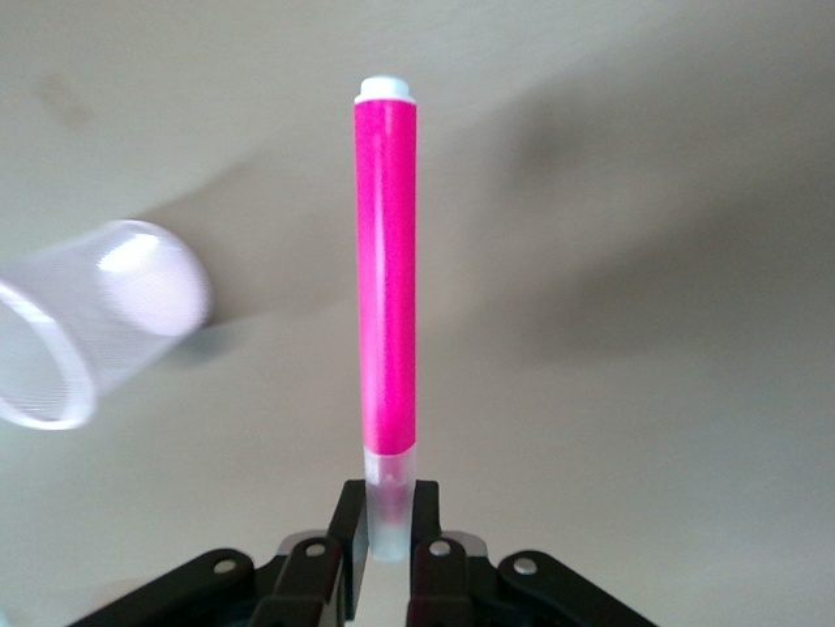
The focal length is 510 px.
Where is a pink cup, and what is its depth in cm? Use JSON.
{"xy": [90, 320], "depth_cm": 24.6}
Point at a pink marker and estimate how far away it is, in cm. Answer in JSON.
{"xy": [385, 267], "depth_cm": 12.0}
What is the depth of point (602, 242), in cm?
23.2
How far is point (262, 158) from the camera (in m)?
0.26
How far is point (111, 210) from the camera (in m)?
0.31
